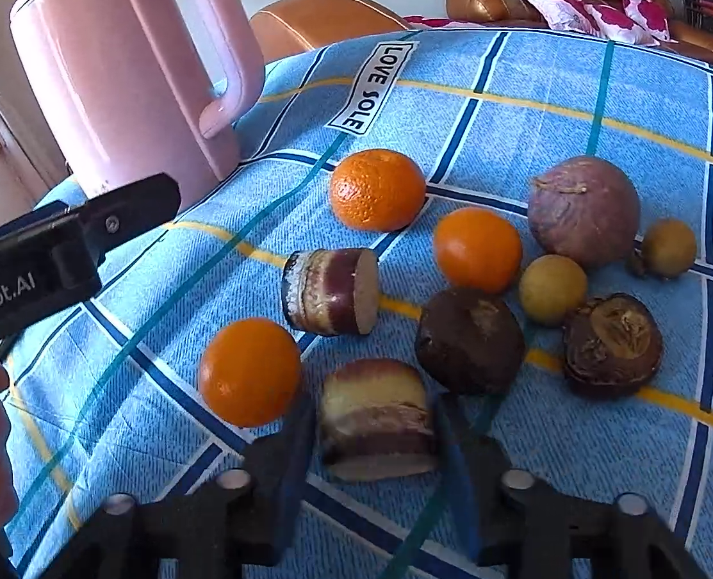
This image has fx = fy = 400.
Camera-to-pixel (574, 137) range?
~188 millimeters
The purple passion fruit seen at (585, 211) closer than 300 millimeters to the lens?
yes
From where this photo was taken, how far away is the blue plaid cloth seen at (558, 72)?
~198 millimeters
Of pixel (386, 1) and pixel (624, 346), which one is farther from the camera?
pixel (386, 1)
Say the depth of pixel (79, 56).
~172 millimeters
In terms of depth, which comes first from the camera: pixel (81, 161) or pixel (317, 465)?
pixel (317, 465)
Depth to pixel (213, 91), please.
~260 millimeters
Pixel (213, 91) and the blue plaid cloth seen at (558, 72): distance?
~244 millimeters
